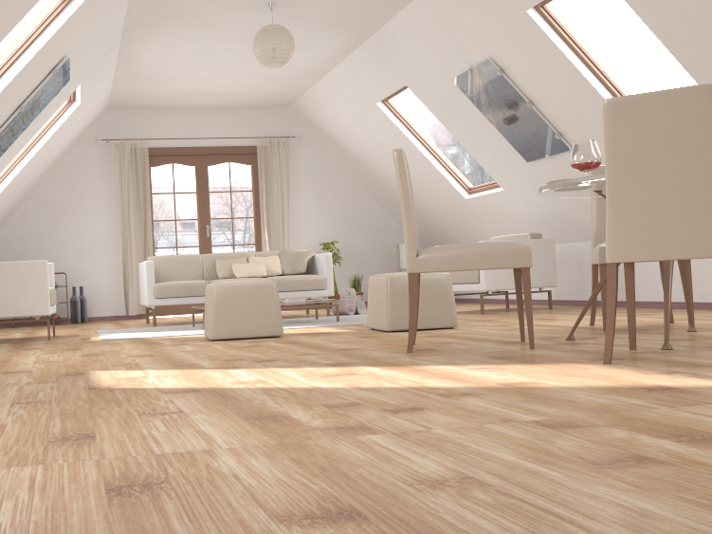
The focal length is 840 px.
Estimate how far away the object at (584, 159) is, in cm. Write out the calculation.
Edge pixels: (588, 139), (588, 174)
Actual size ≈ 16.3 cm
Size in pixels = 174 - 139 = 35 px
Distance = focal length · actual size / size in pixels = 840 · 16.3 / 35 = 391.2 cm
